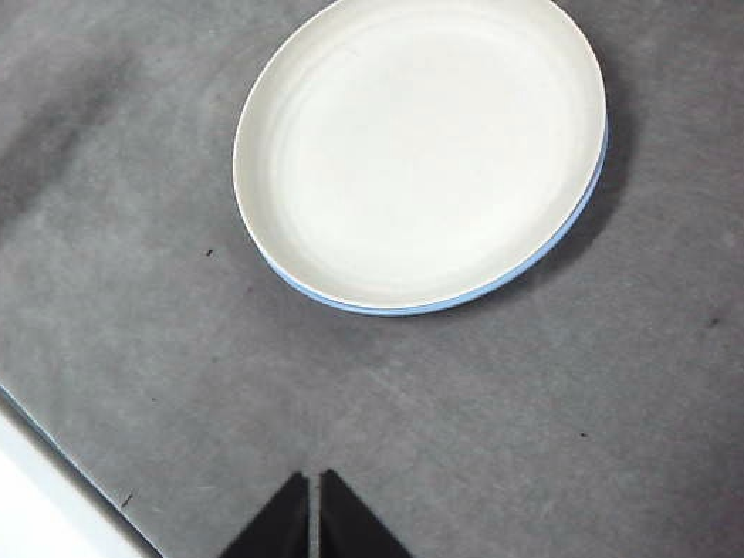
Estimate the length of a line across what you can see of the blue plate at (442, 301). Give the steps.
Real span ≈ 20.4 cm
Edges: (232, 158), (604, 158)
Apparent span = 604 − 232 = 372 px
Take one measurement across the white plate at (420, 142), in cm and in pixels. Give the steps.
Real span ≈ 20.3 cm
Edges: (233, 158), (604, 158)
Apparent span = 604 − 233 = 371 px
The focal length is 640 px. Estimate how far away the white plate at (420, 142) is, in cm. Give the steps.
Depth = focal length × real span ÷ apparent span = 640 × 20.3 ÷ 371 = 35.0 cm
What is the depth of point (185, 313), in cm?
39.7
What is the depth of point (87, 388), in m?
0.40
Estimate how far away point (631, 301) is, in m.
0.31
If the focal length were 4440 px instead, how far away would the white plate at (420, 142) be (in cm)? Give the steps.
Depth = focal length × real span ÷ apparent span = 4440 × 20.3 ÷ 371 = 242.9 cm
